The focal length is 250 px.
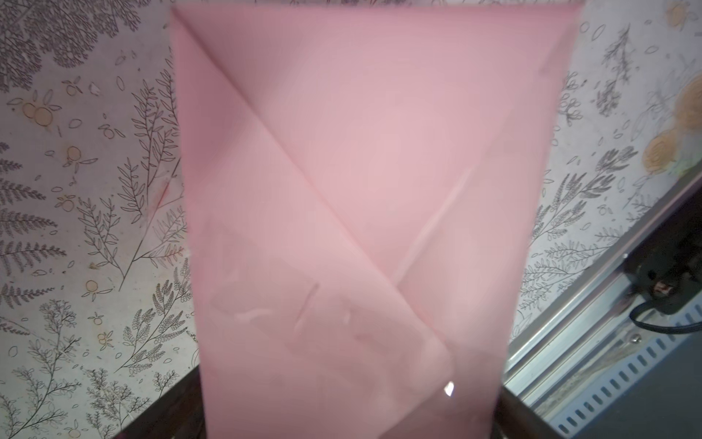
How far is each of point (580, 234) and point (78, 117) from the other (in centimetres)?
38.1

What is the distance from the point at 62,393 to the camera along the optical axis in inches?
7.94

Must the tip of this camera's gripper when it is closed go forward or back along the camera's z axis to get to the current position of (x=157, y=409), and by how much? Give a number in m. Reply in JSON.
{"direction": "back", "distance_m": 0.025}

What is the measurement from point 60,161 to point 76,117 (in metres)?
0.030

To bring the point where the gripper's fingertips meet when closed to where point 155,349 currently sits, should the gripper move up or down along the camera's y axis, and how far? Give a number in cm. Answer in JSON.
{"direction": "down", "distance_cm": 3.9}

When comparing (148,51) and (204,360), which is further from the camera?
(148,51)

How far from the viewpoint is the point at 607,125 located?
7.39 inches

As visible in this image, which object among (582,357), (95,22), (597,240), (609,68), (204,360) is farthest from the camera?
(582,357)

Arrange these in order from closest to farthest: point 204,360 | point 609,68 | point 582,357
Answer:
point 204,360, point 609,68, point 582,357

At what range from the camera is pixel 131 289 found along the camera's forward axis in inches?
7.32

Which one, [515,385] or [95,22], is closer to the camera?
[95,22]

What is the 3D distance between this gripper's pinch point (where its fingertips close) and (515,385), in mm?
243

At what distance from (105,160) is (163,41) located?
82 mm

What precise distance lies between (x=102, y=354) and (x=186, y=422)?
200mm

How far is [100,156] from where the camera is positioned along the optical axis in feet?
0.535

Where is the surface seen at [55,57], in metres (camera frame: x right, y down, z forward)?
(-0.172, -0.098, 0.148)

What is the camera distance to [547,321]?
22.6 centimetres

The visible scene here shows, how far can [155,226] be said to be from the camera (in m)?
0.177

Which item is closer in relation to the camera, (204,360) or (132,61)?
(204,360)

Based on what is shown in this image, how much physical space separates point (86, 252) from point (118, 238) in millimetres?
25

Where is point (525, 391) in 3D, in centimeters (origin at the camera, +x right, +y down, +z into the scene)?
(18.3, 14.8, 24.2)

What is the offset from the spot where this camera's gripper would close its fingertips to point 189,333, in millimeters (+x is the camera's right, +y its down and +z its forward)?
(-121, 27, 104)

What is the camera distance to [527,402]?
0.812 ft

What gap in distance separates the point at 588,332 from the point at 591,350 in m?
0.019

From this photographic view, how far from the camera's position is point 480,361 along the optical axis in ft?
0.254

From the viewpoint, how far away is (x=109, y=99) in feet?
0.511

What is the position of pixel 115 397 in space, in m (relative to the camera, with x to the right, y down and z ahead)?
(-0.190, 0.132, 0.207)
